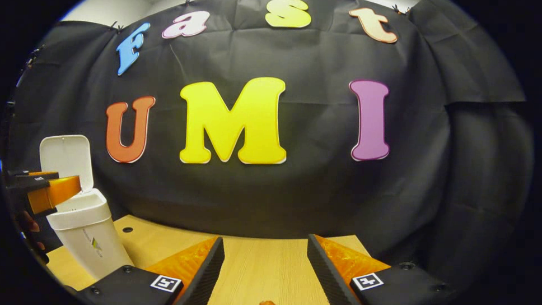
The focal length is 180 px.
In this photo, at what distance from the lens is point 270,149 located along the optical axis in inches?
20.87

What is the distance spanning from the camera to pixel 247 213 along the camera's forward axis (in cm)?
57.9

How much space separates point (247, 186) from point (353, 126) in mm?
397

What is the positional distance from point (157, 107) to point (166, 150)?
190 millimetres

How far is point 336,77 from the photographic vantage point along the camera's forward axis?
0.530m

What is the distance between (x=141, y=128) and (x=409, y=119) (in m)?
1.019

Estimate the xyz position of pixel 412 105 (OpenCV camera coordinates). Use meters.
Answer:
(0.564, -0.219, 0.522)

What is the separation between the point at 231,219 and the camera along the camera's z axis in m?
0.591

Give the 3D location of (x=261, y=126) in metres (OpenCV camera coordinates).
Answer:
(-0.029, -0.088, 0.528)

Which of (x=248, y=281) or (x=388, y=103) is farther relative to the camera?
(x=388, y=103)

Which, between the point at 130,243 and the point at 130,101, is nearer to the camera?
the point at 130,243

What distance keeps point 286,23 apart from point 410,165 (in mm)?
801

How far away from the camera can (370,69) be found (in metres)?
0.531

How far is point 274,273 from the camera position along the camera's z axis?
42.0 centimetres

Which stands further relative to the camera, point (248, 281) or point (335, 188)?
point (335, 188)

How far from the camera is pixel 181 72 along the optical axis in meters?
0.550

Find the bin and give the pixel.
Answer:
(86, 232)

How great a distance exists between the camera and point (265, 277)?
1.311ft
